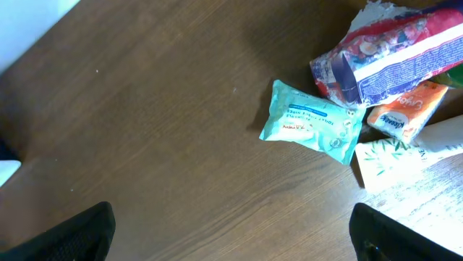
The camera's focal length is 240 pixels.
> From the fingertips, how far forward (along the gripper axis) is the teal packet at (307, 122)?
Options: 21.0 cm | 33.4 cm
21.0 cm
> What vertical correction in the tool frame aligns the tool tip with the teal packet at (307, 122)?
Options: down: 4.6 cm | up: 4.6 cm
down: 4.6 cm
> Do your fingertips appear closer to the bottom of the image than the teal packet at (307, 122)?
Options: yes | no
yes
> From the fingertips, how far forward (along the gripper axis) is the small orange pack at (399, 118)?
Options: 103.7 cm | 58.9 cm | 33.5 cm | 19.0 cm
19.0 cm
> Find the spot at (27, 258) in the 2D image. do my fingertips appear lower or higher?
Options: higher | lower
higher
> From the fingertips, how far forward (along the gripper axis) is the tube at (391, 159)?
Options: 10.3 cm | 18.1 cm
18.1 cm
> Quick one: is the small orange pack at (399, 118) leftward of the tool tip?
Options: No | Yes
No
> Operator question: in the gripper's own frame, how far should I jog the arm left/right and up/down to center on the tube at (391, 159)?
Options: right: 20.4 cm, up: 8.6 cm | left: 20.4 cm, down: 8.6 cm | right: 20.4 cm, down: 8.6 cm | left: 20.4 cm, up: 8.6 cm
right: 20.4 cm, down: 8.6 cm
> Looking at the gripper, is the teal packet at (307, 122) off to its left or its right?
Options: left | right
right
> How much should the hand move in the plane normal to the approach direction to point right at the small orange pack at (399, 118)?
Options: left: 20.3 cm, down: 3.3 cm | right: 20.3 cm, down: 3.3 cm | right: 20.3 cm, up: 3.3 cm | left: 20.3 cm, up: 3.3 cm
right: 20.3 cm, down: 3.3 cm
